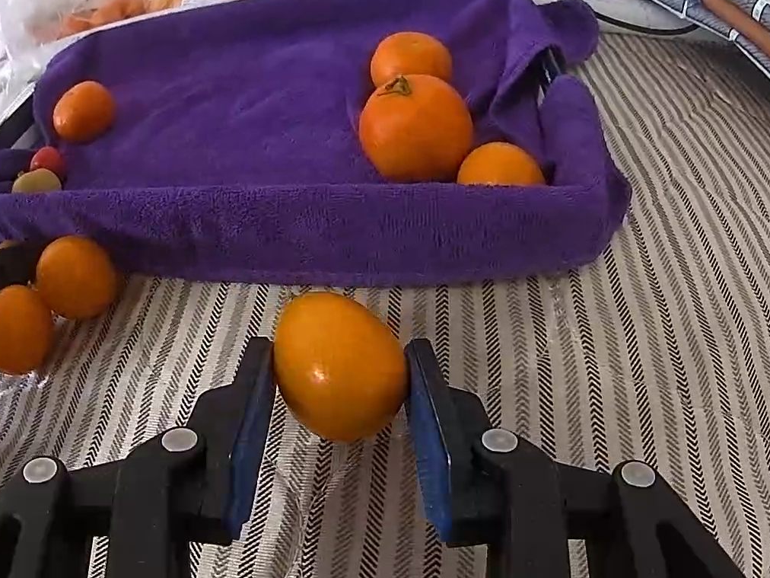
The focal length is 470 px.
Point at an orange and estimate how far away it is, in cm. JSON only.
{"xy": [336, 361], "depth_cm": 10.2}
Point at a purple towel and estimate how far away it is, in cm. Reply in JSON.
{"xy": [230, 169], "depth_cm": 21.3}
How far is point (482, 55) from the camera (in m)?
0.24
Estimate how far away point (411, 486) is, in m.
0.11
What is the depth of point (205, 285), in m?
0.17
